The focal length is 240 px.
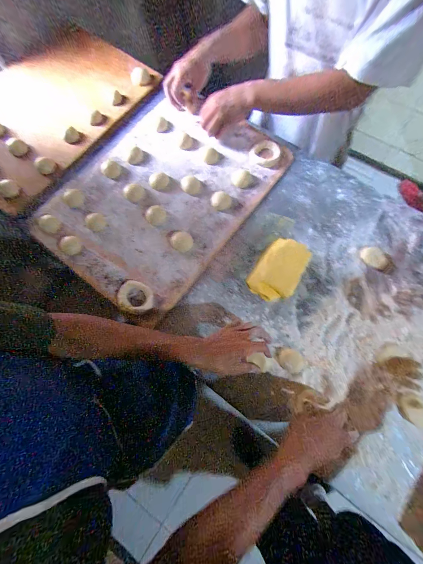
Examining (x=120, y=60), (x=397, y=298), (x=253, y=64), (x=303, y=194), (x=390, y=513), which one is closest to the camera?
(x=390, y=513)

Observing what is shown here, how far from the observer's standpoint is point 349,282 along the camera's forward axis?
1.832 ft

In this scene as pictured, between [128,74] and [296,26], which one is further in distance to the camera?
[128,74]

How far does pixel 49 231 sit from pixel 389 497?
922mm

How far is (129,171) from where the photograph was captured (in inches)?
26.88

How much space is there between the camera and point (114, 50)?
73.9cm

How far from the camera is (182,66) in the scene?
672 mm

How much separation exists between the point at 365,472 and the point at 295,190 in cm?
62.0

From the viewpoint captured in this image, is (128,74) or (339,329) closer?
(339,329)

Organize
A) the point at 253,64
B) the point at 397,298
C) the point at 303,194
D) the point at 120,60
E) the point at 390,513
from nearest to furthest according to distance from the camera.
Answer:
the point at 390,513
the point at 397,298
the point at 303,194
the point at 120,60
the point at 253,64

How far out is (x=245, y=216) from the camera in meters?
0.602

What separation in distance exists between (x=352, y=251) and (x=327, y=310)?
166mm

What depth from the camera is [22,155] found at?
708mm

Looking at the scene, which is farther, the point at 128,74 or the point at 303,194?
the point at 128,74

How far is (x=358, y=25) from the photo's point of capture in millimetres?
497

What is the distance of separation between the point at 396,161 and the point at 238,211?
1903mm

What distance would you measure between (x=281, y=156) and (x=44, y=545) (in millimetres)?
873

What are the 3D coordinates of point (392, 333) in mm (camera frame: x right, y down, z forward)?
(387, 110, 514)

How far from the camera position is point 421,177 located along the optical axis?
1.862m

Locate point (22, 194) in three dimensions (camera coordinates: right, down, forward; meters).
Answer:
(-0.529, -0.246, 0.672)

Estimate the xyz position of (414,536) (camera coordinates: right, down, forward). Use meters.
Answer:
(0.347, 0.435, 0.411)

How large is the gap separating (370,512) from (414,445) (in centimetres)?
14.6

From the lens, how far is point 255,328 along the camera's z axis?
454mm
